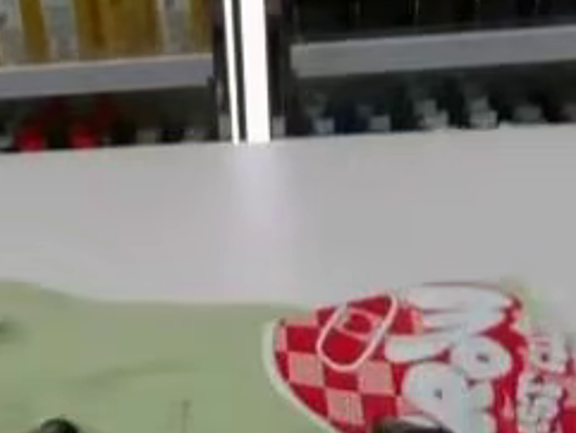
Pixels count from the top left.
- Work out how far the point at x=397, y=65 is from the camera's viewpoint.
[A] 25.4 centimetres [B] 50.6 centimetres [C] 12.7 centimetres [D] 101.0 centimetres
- D
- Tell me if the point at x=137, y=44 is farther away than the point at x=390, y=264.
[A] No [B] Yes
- B
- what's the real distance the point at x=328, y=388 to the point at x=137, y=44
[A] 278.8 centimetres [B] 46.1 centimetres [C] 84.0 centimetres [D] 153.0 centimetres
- C
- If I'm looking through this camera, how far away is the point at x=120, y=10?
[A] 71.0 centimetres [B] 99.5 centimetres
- B
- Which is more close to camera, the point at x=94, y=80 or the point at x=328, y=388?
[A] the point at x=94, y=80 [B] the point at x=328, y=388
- B
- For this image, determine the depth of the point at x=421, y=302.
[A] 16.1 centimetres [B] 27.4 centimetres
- B
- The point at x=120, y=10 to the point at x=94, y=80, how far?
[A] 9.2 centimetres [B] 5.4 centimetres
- A
